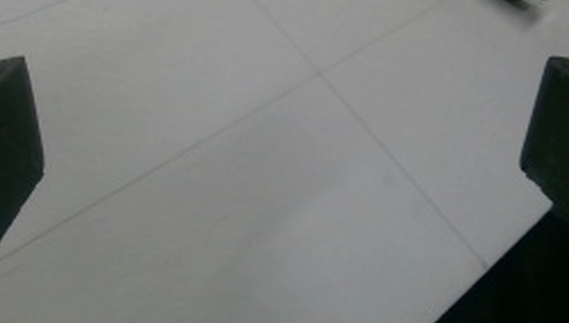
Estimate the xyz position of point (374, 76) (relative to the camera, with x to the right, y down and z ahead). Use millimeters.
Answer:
(42, -41, 233)

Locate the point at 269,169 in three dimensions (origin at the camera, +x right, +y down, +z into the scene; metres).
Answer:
(-0.006, 0.003, 0.201)

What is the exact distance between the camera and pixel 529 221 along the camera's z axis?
22.0 cm

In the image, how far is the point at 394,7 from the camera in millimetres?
254

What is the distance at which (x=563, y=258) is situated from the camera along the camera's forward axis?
22.0 cm

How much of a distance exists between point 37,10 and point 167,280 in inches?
5.20

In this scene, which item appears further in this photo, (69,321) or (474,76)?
(474,76)

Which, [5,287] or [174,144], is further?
[174,144]

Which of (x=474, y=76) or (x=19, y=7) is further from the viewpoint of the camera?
(x=474, y=76)

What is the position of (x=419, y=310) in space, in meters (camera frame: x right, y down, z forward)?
(0.050, 0.055, 0.192)

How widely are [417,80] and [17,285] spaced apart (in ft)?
0.619

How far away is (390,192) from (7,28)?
177mm

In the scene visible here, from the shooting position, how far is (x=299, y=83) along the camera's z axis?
0.728 feet

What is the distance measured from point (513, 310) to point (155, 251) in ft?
0.460

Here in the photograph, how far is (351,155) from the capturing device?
0.213 m

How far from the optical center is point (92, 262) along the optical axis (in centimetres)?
17.0

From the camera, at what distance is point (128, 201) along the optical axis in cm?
18.2

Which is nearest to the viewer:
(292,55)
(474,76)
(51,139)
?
(51,139)

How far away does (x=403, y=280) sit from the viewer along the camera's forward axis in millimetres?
195

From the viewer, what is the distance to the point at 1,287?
0.525 ft

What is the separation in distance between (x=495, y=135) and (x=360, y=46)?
2.93 inches

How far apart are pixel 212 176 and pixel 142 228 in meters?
0.034

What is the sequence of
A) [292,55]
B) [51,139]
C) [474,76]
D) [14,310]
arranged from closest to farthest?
[14,310], [51,139], [292,55], [474,76]
